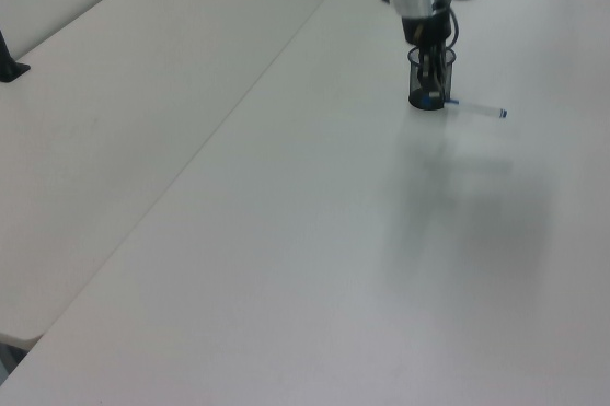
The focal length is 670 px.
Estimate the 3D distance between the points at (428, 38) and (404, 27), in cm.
4.4
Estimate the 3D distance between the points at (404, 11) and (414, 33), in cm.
4.0
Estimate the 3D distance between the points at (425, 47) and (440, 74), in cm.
6.4
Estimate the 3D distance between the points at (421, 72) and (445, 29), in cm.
7.7
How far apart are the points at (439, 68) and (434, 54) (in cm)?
3.2
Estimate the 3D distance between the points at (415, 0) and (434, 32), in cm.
6.4
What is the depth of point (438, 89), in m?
1.083
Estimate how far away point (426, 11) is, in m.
1.008
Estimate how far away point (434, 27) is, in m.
1.030
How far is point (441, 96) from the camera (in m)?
1.121
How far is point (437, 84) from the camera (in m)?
1.075
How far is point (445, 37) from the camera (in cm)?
104.7
